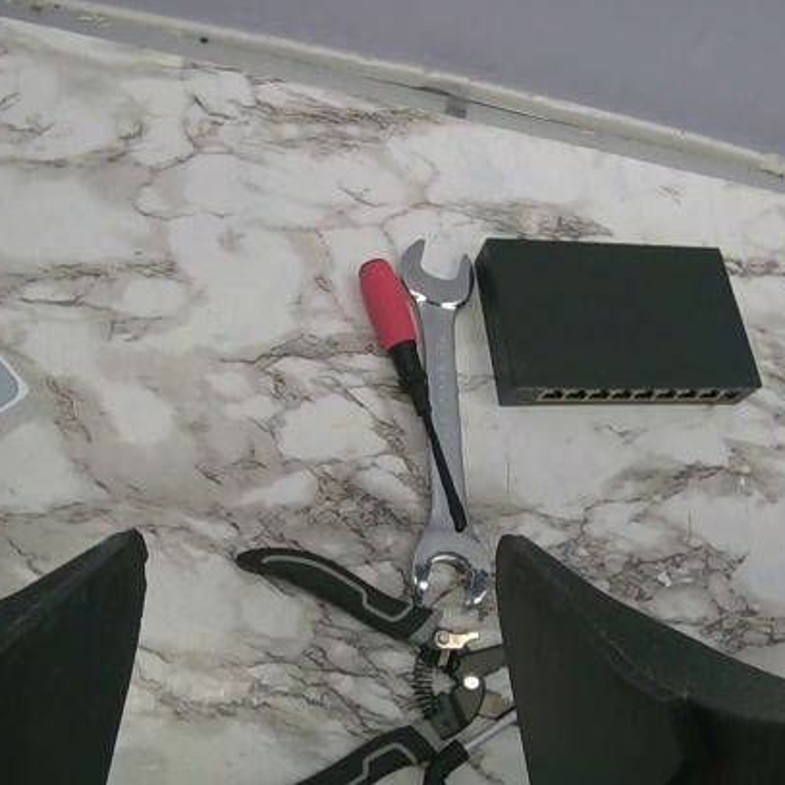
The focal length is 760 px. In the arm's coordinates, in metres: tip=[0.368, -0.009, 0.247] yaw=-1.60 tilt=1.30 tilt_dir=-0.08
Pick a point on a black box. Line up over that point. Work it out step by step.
Black box: pixel (589, 321)
Going straight down, the gripper lands at: (249, 694)
Offset right in the image: about 0.183 m
Offset up in the image: about 0.209 m
Image right, in the arm's axes = (cos(yaw), sin(yaw)) = (cos(-1.60), sin(-1.60)) = (-0.029, -1.000)
Image up, in the arm's axes = (-sin(yaw), cos(yaw)) = (1.000, -0.029)
Move = offset right * image right + offset up * image up = 0.183 * (-0.029, -1.000) + 0.209 * (1.000, -0.029) = (0.204, -0.189) m
Goal = tip + move = (0.368, -0.009) + (0.204, -0.189) = (0.572, -0.198) m
Length of the move = sqrt(0.204^2 + (-0.189)^2) = 0.278 m
Lined up before moving (within 0.02 m)? 0.278 >= 0.02, so no
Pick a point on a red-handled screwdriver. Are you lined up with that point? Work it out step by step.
Red-handled screwdriver: pixel (378, 282)
Going straight down, the gripper lands at: (249, 694)
Offset right in the image: about 0.060 m
Offset up in the image: about 0.227 m
Image right, in the arm's axes = (cos(yaw), sin(yaw)) = (cos(-1.60), sin(-1.60)) = (-0.029, -1.000)
Image up, in the arm's axes = (-sin(yaw), cos(yaw)) = (1.000, -0.029)
Move = offset right * image right + offset up * image up = 0.060 * (-0.029, -1.000) + 0.227 * (1.000, -0.029) = (0.225, -0.067) m
Goal = tip + move = (0.368, -0.009) + (0.225, -0.067) = (0.593, -0.076) m
Length of the move = sqrt(0.225^2 + (-0.067)^2) = 0.235 m
Lined up (within 0.02 m)? 0.235 >= 0.02, so no
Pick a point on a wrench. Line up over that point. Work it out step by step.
Wrench: pixel (438, 297)
Going straight down, the gripper lands at: (249, 694)
Offset right in the image: about 0.098 m
Offset up in the image: about 0.227 m
Image right, in the arm's axes = (cos(yaw), sin(yaw)) = (cos(-1.60), sin(-1.60)) = (-0.029, -1.000)
Image up, in the arm's axes = (-sin(yaw), cos(yaw)) = (1.000, -0.029)
Move = offset right * image right + offset up * image up = 0.098 * (-0.029, -1.000) + 0.227 * (1.000, -0.029) = (0.224, -0.105) m
Goal = tip + move = (0.368, -0.009) + (0.224, -0.105) = (0.592, -0.114) m
Length of the move = sqrt(0.224^2 + (-0.105)^2) = 0.247 m
Lined up before moving (within 0.02 m)? 0.247 >= 0.02, so no
